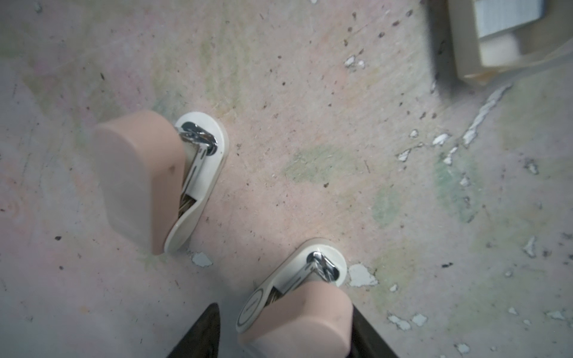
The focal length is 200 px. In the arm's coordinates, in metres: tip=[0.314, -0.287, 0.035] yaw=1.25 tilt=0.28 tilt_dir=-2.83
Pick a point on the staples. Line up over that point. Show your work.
Staples: pixel (508, 14)
Spot straight below the gripper: (283, 276)
Error right in the image ≈ 0.085 m
Error up in the image ≈ 0.117 m
Image right, in the arm's axes = (cos(yaw), sin(yaw)) = (cos(1.25), sin(1.25)) = (0.315, 0.949)
Image up, in the arm's axes = (-sin(yaw), cos(yaw)) = (-0.949, 0.315)
Move = error right × image right + error up × image up = 0.085 × (0.315, 0.949) + 0.117 × (-0.949, 0.315) = (-0.084, 0.118) m
Goal = tip + move = (0.314, -0.287) + (-0.084, 0.118) = (0.230, -0.169) m
Distance to move = √((-0.084)² + 0.118²) = 0.145 m
Lined up before moving (within 0.02 m)? 0.145 ≥ 0.02, so no
